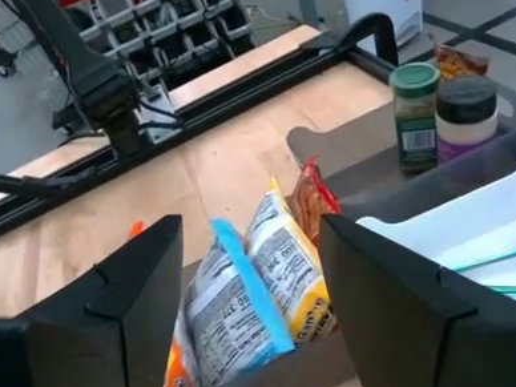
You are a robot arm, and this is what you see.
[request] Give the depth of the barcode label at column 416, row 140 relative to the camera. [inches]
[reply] It's about 16.7 in away.
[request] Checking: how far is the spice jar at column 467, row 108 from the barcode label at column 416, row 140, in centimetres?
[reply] About 7.7 cm.
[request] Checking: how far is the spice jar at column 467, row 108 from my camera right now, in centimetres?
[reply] About 35.1 cm.
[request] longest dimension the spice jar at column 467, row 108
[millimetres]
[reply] Maybe 64 mm.
